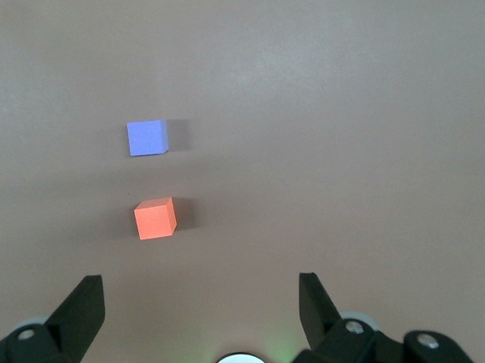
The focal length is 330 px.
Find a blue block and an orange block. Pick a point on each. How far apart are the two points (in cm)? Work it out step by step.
Blue block: pixel (148, 136), depth: about 59.6 cm
Orange block: pixel (155, 216), depth: about 62.0 cm
Offset across the image: about 14.9 cm
Depth offset = 62.0 - 59.6 = 2.4 cm
Total distance = sqrt(offset across the image^2 + depth offset^2) = sqrt(14.9^2 + 2.4^2) = 15.1 cm
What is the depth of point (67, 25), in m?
0.629
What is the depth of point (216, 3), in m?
0.617
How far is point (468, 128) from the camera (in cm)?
64.6
